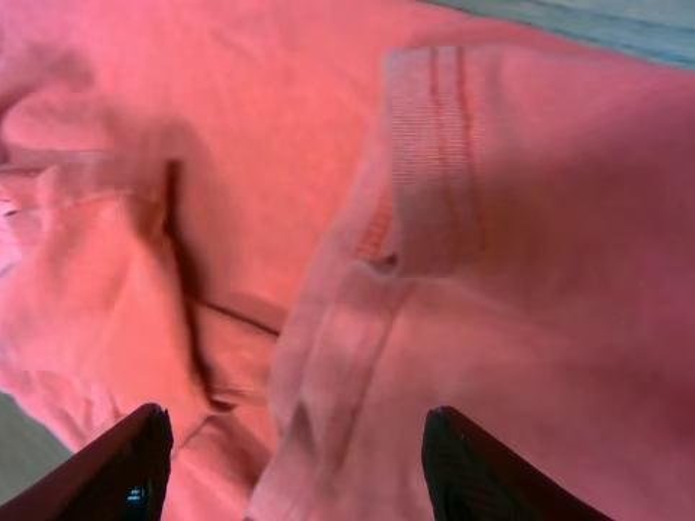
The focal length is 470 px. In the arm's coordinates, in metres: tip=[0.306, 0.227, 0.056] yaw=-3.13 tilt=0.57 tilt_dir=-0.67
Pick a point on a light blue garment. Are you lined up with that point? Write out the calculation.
Light blue garment: pixel (691, 34)
Going straight down, the gripper lands at: (363, 371)
Error right in the picture ~ 0.074 m
Error up in the picture ~ 0.088 m
Picture right, in the arm's axes = (cos(yaw), sin(yaw)) = (cos(-3.13), sin(-3.13)) = (-1.000, -0.012)
Picture up, in the arm's axes = (-sin(yaw), cos(yaw)) = (0.012, -1.000)
Move = error right * picture right + error up * picture up = 0.074 * (-1.000, -0.012) + 0.088 * (0.012, -1.000) = (-0.073, -0.089) m
New position = tip + move = (0.306, 0.227) + (-0.073, -0.089) = (0.233, 0.138) m
Length of the move = sqrt((-0.073)**2 + (-0.089)**2) = 0.115 m
Lined up (within 0.02 m)? 0.115 >= 0.02, so no
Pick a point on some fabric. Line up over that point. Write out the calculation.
Fabric: pixel (533, 290)
Going straight down, the gripper lands at: (363, 371)
Error right in the picture ~ 0.042 m
Error up in the picture ~ 0.026 m
Picture right, in the arm's axes = (cos(yaw), sin(yaw)) = (cos(-3.13), sin(-3.13)) = (-1.000, -0.012)
Picture up, in the arm's axes = (-sin(yaw), cos(yaw)) = (0.012, -1.000)
Move = error right * picture right + error up * picture up = 0.042 * (-1.000, -0.012) + 0.026 * (0.012, -1.000) = (-0.042, -0.027) m
New position = tip + move = (0.306, 0.227) + (-0.042, -0.027) = (0.264, 0.200) m
Length of the move = sqrt((-0.042)**2 + (-0.027)**2) = 0.050 m
Already lined up (within 0.02 m)? 0.050 >= 0.02, so no
